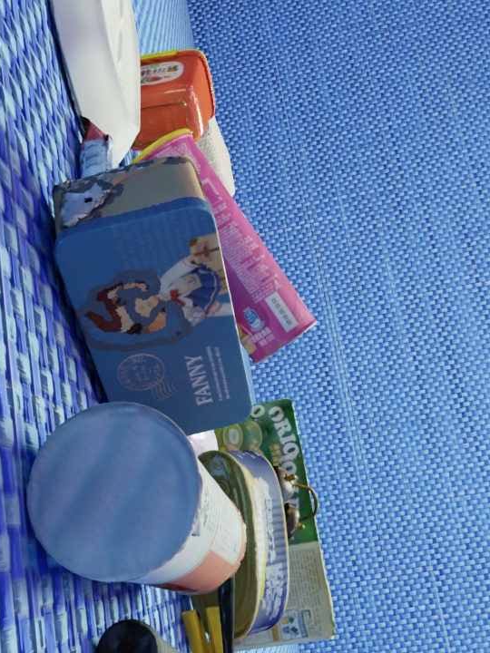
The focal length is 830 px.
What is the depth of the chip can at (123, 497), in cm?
42.6
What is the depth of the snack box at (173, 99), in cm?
79.5
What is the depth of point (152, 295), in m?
0.458
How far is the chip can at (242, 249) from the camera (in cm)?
74.9
